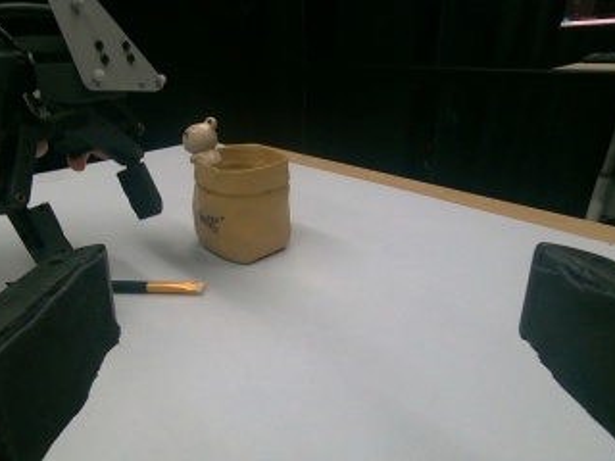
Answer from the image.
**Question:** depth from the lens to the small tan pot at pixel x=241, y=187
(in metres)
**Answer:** 0.301 m

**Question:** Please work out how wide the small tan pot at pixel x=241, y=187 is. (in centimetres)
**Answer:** 7.6 cm

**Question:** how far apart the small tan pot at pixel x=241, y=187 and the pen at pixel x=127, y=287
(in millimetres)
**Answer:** 106 mm

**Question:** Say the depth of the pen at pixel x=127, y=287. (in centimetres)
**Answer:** 29.2 cm

